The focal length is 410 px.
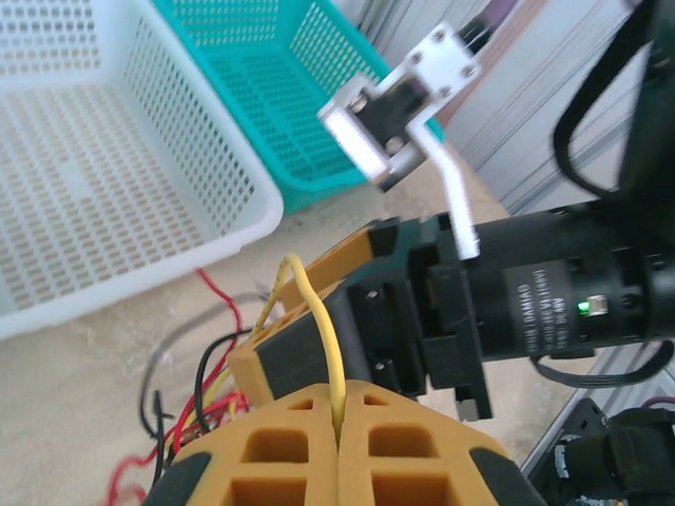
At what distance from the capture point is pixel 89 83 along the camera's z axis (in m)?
0.48

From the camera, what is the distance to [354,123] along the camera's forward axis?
0.14m

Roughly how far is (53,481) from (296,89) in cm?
55.0

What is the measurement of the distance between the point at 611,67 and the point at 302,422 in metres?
0.12

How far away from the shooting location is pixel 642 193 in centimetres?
12.2

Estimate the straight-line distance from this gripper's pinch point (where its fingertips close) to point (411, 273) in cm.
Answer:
5.8

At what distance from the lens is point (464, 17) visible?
2.287 feet

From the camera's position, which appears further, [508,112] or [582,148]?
[508,112]

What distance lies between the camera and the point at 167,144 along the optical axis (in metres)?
0.46

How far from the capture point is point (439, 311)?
5.23 inches

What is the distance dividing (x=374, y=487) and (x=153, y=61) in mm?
494

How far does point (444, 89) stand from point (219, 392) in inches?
12.80

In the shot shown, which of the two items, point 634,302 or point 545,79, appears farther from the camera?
point 545,79

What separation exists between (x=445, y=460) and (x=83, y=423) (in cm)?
35.6

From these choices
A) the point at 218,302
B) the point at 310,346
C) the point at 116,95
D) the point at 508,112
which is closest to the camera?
the point at 310,346

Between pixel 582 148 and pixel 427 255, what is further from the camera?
pixel 582 148

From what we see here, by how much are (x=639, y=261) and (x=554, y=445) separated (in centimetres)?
44.0

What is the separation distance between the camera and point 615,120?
59.2cm

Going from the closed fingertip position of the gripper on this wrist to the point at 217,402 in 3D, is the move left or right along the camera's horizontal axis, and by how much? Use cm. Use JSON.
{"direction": "left", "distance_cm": 10.1}

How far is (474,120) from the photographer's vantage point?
0.75 meters

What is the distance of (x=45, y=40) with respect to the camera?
0.44 m

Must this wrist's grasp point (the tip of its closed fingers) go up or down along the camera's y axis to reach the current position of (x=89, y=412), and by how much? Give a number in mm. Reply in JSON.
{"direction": "down", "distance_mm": 96}

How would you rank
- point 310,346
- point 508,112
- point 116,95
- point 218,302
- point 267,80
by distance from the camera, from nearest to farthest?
point 310,346 → point 218,302 → point 116,95 → point 267,80 → point 508,112

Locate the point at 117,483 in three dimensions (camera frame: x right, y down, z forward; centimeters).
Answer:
(-16.6, 17.9, 31.3)

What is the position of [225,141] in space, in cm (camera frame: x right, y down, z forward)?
(-10.4, -10.4, 39.5)

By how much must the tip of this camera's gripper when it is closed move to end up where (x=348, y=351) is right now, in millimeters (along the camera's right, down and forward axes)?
(4, -2, 38)

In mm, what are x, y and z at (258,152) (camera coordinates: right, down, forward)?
(-72, -95, 398)
